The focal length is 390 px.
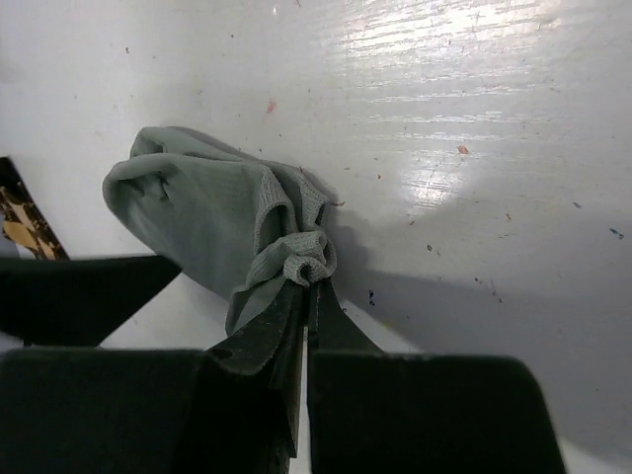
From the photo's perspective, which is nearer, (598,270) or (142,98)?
(598,270)

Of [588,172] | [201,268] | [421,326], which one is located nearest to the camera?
[588,172]

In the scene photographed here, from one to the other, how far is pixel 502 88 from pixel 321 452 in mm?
91

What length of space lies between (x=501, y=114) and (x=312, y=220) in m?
0.07

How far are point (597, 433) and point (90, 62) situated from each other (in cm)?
28.5

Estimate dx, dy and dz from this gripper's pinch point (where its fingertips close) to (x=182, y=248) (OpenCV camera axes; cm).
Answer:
(-6.6, -1.2, 4.5)

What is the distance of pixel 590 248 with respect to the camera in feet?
0.30

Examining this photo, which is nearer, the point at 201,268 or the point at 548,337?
the point at 548,337

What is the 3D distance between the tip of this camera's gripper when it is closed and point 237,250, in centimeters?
4.1

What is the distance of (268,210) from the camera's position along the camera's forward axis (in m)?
0.14

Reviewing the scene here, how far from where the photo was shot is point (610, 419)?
3.97 inches

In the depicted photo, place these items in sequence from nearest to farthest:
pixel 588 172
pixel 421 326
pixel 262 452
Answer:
pixel 262 452 → pixel 588 172 → pixel 421 326

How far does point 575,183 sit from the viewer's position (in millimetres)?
88

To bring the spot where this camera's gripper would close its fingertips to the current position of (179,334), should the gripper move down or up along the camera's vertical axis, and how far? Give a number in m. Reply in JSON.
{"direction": "down", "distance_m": 0.052}

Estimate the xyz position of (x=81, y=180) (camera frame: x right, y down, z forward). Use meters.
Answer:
(-0.188, -0.043, 0.297)

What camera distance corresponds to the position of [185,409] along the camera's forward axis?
0.103ft

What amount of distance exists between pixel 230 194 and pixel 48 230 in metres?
0.35

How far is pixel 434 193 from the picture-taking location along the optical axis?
0.365ft

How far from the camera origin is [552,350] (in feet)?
0.34

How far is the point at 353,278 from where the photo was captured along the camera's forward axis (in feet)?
0.47

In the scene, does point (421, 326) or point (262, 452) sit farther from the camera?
point (421, 326)

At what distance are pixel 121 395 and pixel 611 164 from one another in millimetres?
98

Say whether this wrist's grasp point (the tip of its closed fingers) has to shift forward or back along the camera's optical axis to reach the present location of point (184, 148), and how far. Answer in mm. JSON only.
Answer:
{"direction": "forward", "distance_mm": 23}

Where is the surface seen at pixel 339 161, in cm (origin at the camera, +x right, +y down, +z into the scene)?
(0.5, -2.5, 13.0)

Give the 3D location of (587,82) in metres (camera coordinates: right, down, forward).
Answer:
(0.055, -0.032, 0.081)

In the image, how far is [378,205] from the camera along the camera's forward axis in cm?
12.6

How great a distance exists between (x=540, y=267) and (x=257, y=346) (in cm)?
7.4
